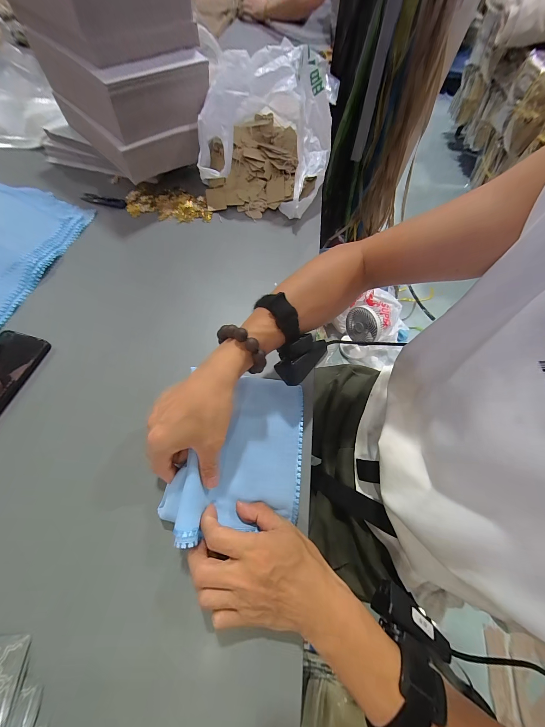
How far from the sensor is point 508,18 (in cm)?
145.7

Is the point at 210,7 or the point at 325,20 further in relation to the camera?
the point at 325,20

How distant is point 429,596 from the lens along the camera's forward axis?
1.168ft

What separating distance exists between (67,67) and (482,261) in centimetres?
71.3

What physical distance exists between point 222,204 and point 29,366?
17.92 inches

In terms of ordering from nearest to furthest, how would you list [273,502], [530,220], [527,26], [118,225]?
[530,220], [273,502], [118,225], [527,26]

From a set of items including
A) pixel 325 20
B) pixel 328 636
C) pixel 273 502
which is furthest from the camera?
pixel 325 20

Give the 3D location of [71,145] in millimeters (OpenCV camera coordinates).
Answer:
(-448, -485, 570)

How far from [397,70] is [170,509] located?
4.570 ft

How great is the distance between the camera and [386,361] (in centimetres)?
116.3

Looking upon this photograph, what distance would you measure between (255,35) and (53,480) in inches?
68.19

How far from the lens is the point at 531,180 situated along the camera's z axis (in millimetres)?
198

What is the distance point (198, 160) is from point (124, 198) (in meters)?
0.18

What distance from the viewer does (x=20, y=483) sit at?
0.34m

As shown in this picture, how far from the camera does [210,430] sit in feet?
0.83

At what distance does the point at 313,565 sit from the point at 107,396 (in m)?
0.38

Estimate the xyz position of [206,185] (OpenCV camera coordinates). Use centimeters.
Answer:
(-14.6, -39.5, 56.8)

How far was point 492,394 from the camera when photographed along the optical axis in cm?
23.0

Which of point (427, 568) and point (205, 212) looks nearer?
point (427, 568)

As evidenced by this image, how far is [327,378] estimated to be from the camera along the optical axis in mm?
544

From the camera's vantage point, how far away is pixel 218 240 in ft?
1.74

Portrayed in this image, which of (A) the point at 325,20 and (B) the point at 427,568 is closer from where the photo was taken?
(B) the point at 427,568

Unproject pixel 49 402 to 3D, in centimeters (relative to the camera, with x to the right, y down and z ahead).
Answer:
(-32.8, 5.8, 37.7)
